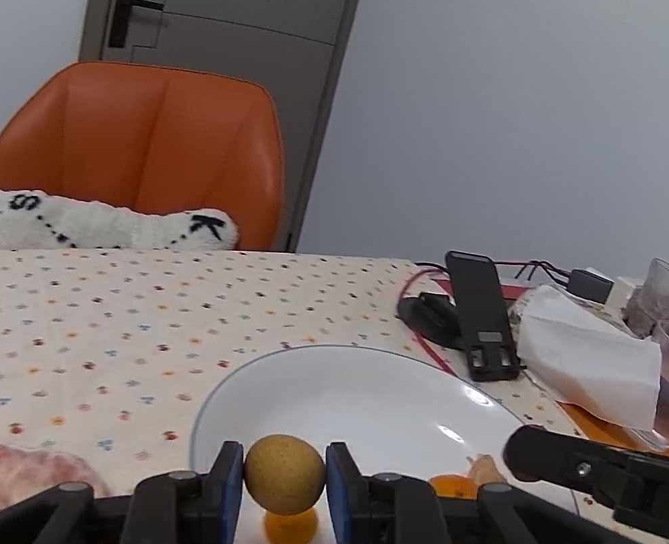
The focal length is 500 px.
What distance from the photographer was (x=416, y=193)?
1373mm

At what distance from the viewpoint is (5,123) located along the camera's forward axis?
4.228ft

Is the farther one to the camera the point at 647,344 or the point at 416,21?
the point at 416,21

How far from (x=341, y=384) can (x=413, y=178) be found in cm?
115.1

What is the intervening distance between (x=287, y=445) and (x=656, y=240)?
879 millimetres

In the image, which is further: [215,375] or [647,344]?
[647,344]

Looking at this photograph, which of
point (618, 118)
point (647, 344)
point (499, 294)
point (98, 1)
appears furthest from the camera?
point (98, 1)

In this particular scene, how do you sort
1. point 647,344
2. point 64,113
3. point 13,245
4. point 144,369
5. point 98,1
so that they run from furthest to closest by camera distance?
point 98,1 → point 64,113 → point 13,245 → point 647,344 → point 144,369

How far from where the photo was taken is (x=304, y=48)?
1.64 meters

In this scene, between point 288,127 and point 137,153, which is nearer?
point 137,153

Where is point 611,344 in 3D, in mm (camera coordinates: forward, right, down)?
(389, 244, 56)

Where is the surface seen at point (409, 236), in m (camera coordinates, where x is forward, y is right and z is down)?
(1.391, 0.210, -0.101)

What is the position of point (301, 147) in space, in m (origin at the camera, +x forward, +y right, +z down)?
(1.815, -0.116, -0.459)

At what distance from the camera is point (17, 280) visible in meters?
0.35

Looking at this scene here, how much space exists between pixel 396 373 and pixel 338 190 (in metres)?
1.45

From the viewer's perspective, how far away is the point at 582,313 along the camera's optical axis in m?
0.44

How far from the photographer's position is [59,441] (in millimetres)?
226

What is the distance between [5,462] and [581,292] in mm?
682

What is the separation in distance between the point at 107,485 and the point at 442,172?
120.2 centimetres

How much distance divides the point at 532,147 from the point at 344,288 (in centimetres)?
75.2

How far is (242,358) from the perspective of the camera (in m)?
0.34

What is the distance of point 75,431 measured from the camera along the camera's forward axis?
236mm

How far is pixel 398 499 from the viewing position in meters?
0.10
